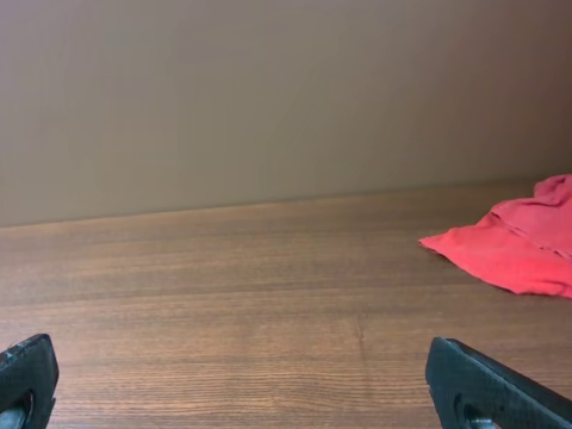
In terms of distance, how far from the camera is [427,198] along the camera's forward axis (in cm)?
59.9

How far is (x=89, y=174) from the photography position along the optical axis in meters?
0.60

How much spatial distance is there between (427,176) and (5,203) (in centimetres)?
69.8

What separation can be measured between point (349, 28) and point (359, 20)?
0.046 feet

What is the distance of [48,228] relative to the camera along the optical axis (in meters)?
0.61

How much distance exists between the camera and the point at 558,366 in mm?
317

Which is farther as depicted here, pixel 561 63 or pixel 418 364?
pixel 561 63

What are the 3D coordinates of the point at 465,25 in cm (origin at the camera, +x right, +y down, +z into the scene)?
(23.0, -24.4, 51.7)

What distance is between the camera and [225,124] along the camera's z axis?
1.860 ft

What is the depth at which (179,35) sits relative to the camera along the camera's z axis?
0.51 meters

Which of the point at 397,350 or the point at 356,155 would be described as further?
the point at 356,155

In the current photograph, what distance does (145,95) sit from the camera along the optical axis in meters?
0.54

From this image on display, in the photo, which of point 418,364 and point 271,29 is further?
point 271,29

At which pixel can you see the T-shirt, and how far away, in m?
(563,238), 0.453 m

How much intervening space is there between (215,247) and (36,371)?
1.439 ft

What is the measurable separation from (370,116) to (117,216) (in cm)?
43.7

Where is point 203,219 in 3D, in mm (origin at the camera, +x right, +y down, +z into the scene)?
(-130, 8, 594)

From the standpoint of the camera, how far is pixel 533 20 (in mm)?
518
